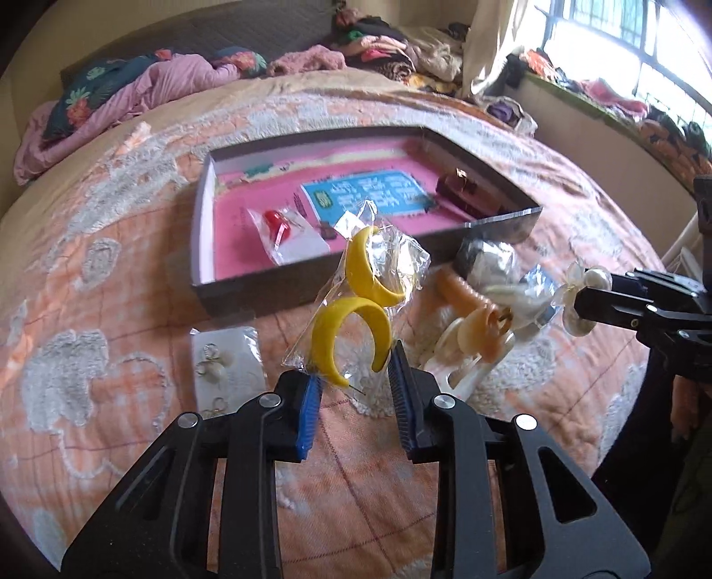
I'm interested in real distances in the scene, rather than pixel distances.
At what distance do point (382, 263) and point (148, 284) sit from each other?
0.189 metres

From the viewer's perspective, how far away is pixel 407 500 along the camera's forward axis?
0.106m

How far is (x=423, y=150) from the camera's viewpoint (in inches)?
13.95

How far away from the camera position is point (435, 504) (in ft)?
0.342

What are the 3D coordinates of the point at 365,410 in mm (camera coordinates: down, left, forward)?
(68, -5, 137)

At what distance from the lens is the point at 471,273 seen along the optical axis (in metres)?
0.180

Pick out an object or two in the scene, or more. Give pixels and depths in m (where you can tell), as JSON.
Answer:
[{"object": "box", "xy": [311, 285], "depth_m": 0.164}, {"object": "bedspread", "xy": [111, 338]}]

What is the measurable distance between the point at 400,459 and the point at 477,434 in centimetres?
8.0

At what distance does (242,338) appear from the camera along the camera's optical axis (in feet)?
0.471

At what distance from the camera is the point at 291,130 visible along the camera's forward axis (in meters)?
0.394

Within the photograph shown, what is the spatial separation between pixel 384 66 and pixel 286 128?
4.298 ft

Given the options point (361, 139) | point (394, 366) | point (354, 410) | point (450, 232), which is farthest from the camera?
point (361, 139)

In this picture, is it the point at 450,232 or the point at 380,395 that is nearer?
the point at 380,395

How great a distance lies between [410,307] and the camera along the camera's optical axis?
180 mm

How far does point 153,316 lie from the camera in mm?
158

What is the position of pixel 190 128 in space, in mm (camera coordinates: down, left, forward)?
(-341, 362, 452)

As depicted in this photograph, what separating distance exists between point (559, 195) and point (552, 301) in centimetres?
30.3

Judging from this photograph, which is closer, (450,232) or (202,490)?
(202,490)
